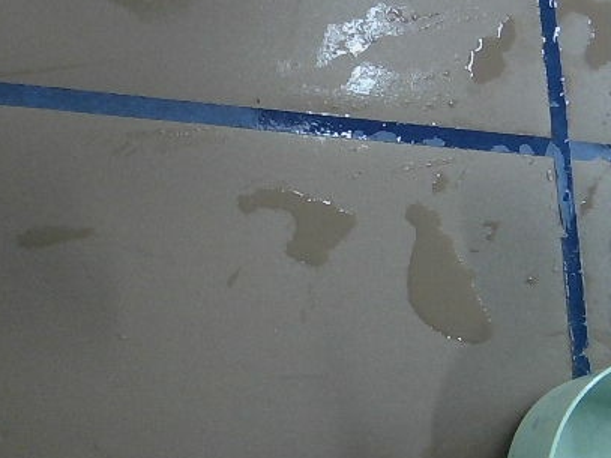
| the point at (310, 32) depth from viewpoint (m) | 0.324 |
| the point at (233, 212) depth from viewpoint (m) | 0.297 |
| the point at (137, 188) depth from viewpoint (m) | 0.285 |
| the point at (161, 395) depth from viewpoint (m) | 0.275 |
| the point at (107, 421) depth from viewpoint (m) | 0.267 |
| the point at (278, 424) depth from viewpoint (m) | 0.288 |
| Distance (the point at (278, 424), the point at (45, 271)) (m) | 0.112 |
